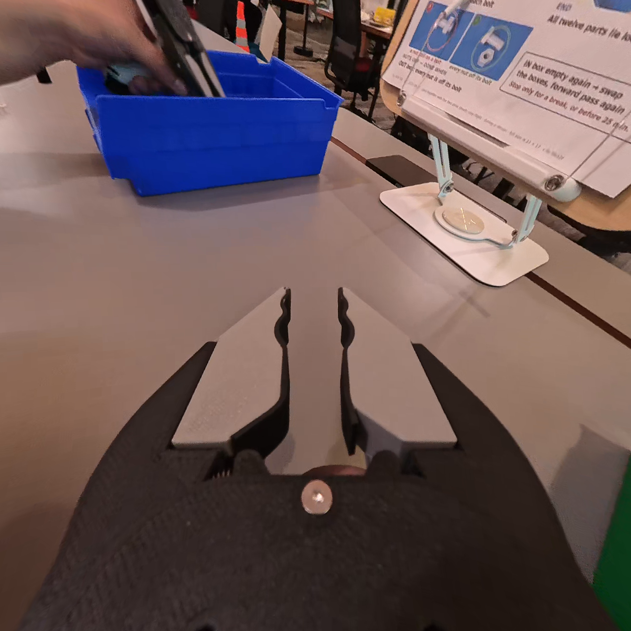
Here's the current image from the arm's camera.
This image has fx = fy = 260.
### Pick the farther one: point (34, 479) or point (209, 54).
point (209, 54)

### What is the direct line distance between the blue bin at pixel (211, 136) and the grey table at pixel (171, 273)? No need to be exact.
17 cm

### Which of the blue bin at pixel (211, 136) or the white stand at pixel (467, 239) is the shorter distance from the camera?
the blue bin

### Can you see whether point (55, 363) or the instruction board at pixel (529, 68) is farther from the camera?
the instruction board at pixel (529, 68)

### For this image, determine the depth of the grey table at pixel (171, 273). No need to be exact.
26 cm

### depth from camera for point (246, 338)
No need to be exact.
10 cm

